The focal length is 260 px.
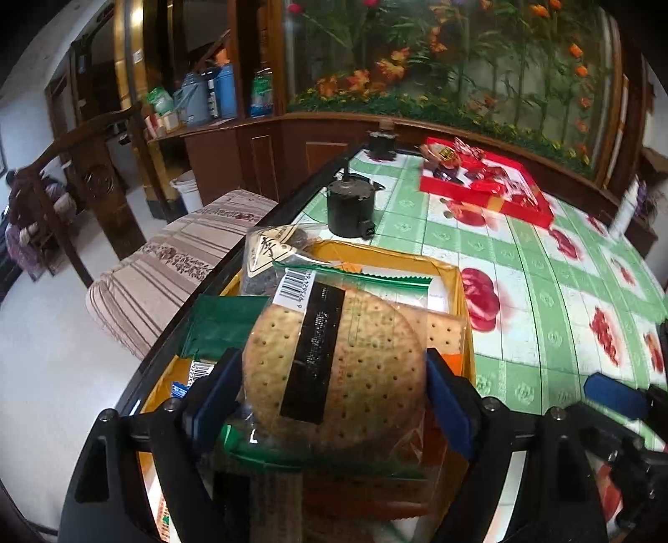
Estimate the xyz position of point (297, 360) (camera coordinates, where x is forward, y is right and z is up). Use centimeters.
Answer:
(10.0, -1.4, -3.2)

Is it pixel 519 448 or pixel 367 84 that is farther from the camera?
pixel 367 84

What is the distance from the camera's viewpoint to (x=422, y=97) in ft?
3.118

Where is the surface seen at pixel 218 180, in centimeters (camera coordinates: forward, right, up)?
(134.1, -67.4, 59.9)

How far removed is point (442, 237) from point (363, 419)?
0.273 metres

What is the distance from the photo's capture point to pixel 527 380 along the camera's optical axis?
0.540 feet

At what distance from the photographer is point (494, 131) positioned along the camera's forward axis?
89.5cm

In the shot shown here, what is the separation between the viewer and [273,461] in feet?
0.290

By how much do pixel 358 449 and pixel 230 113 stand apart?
1.643 meters

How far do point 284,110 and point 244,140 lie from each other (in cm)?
26.8

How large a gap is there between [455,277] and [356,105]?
119.8 cm

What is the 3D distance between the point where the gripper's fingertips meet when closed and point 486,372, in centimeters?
14.3

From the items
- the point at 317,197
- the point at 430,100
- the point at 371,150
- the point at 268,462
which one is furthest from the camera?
the point at 430,100

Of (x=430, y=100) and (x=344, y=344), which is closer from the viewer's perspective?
(x=344, y=344)

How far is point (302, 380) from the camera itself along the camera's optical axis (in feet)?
0.316

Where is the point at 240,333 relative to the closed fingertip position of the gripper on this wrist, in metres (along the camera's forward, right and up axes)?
(0.012, -0.054, 0.003)

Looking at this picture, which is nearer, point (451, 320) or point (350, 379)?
point (350, 379)

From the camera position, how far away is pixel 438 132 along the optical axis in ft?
3.151

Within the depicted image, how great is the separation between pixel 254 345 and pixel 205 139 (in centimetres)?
150.3

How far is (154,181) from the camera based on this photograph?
64.2 centimetres

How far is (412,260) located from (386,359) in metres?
0.128

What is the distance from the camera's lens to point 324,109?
1094 mm

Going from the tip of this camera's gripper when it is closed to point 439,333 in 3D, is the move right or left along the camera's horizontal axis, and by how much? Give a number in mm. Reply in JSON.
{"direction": "right", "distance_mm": 55}

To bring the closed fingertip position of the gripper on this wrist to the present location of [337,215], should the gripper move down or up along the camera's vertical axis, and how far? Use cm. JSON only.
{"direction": "up", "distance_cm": 11.0}

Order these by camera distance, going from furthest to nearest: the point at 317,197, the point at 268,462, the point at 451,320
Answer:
the point at 317,197 > the point at 451,320 > the point at 268,462

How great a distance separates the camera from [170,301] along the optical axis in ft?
1.530

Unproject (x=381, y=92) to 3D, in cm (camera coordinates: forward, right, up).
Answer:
(97.5, 23.6, 90.1)
